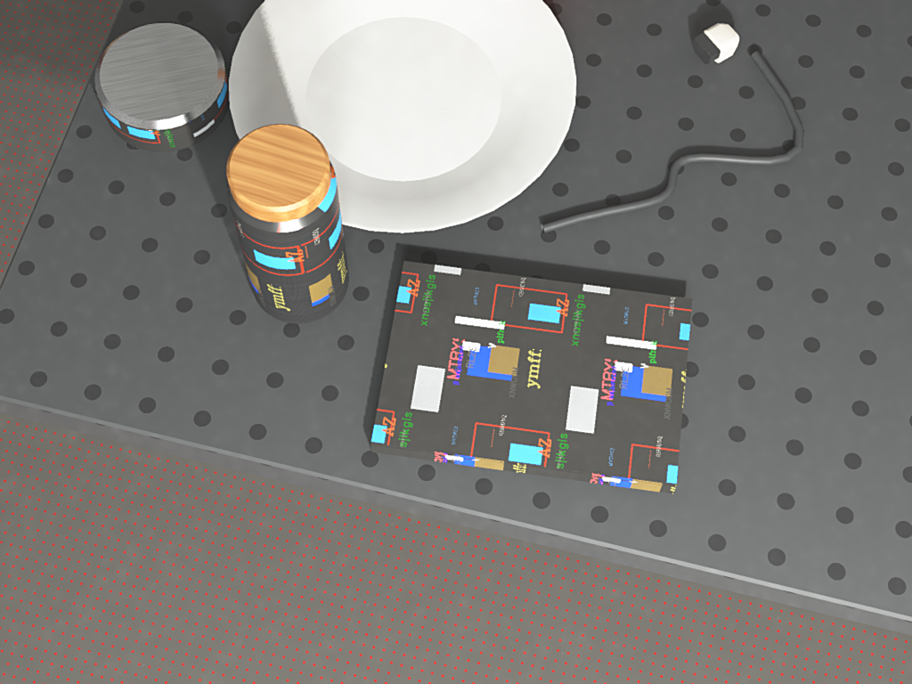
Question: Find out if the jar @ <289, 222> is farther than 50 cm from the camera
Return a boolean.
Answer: True

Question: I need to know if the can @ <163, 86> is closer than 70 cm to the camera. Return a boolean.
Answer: False

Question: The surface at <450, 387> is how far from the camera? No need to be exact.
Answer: 89 cm

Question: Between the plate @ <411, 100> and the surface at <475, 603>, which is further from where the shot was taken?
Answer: The surface at <475, 603>

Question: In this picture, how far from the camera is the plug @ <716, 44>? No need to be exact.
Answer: 99 cm

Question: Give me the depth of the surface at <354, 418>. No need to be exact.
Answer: 89 cm

